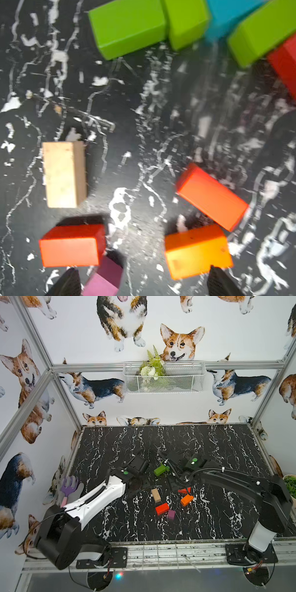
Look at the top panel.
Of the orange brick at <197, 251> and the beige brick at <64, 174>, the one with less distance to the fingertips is the orange brick.
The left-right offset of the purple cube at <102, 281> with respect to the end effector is 0.045 m left.
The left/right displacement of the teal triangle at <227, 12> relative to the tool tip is 0.063 m right.
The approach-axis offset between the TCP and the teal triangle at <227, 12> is 0.126 m.
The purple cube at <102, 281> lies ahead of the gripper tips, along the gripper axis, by 0.063 m.
